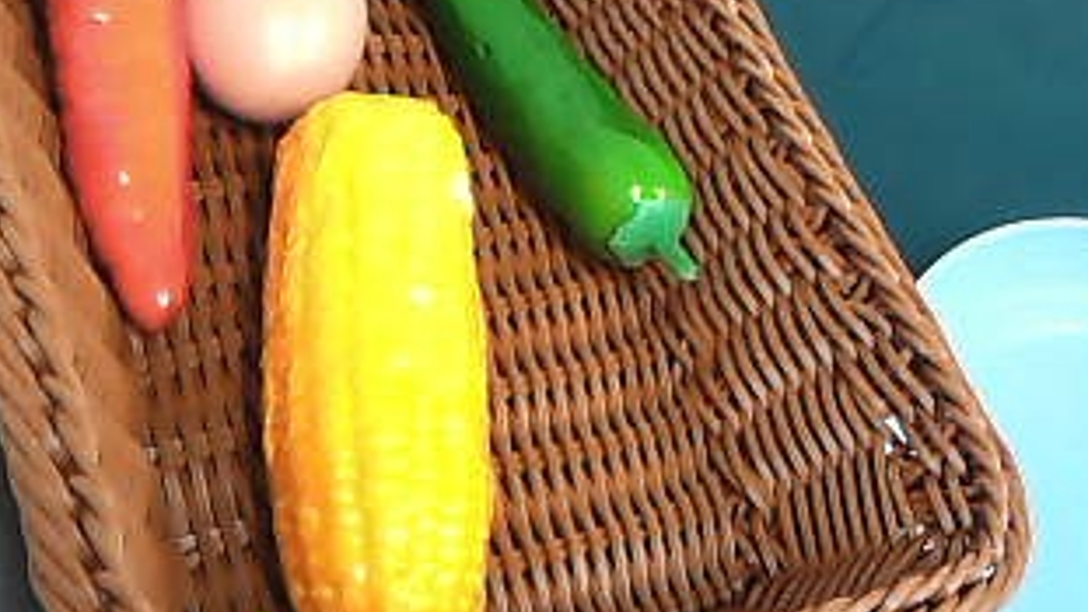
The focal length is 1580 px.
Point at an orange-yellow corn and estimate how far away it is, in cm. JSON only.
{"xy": [379, 382], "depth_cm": 31.2}
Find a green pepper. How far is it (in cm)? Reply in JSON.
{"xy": [530, 71], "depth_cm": 40.4}
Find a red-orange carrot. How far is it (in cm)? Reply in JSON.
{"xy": [110, 8], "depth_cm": 35.0}
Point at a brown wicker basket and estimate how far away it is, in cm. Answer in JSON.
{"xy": [781, 459], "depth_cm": 38.2}
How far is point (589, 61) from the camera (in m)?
0.441
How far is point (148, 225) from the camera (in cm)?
33.8
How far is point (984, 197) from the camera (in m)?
0.502
